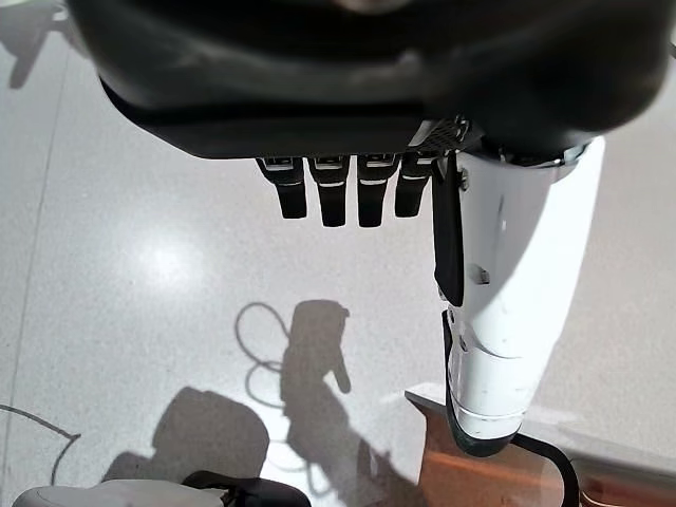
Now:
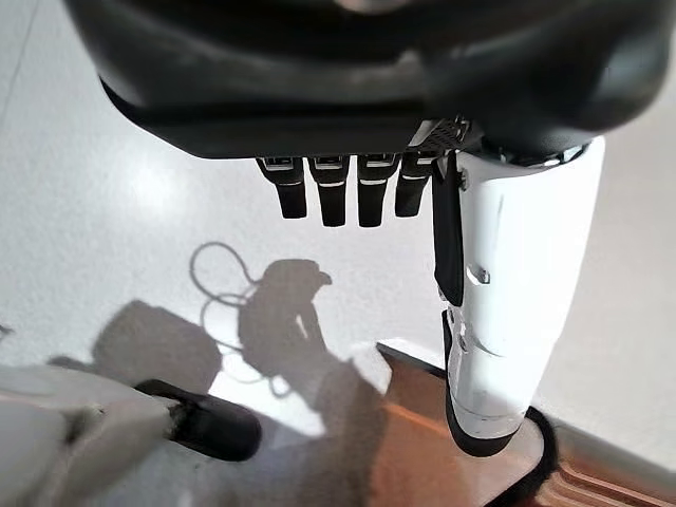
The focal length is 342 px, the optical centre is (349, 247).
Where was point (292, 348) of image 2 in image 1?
[325, 414]
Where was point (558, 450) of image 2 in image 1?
[578, 482]
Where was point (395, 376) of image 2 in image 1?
[430, 423]
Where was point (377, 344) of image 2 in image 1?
[406, 393]
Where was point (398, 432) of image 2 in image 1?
[446, 481]
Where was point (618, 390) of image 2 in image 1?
[658, 392]
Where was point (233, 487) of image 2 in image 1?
out of view
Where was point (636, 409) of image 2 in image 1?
out of view
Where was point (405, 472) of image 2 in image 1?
out of view
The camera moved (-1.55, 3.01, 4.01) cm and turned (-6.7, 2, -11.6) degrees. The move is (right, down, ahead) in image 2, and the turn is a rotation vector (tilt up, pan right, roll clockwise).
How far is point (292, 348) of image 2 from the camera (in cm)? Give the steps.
In image 1: (325, 414)
Lens distortion: small
Corrected for the turn = (325, 414) rotated by (6.7, -2, 11.6) degrees = (287, 359)
Shift in y = 359 - 348 = 11 px
Pixels from centre = 359 - 247 = 112 px
Depth = (focal length * move down - pixels from centre * move ahead) / shift = (342 * 3.01 - 112 * 4.01) / 11 = (1029.42 - 449.12) / 11 = 580.3 / 11 = 52.8 cm
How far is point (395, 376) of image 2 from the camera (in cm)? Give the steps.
In image 1: (430, 423)
Lens distortion: small
Corrected for the turn = (430, 423) rotated by (6.7, -2, 11.6) degrees = (383, 385)
Shift in x = 383 - 395 = -12 px
Pixels from centre = 383 - 349 = 34 px
Depth = (focal length * move right - pixels from centre * move ahead) / shift = (342 * (-1.55) - 34 * 4.01) / (-12) = (-530.1 - 136.34) / (-12) = -666.44 / (-12) = 55.5 cm
